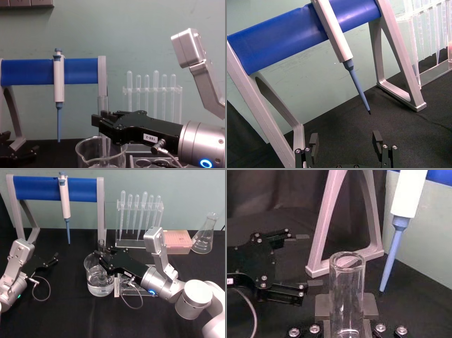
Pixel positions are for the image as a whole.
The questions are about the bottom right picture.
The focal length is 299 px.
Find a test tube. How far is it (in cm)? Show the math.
Position in the image: (348, 277)
Endpoints: (330, 308), (363, 307)
Span in the image = sqrt((363 - 330)^2 + (308 - 307)^2) = 33 px
Actual span: about 1.5 cm
Depth = focal length * actual span / span in the image = 299 * 1.5 / 33 = 13.6 cm
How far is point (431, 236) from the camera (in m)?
0.834
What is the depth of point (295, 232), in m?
0.690
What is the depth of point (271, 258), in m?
0.360
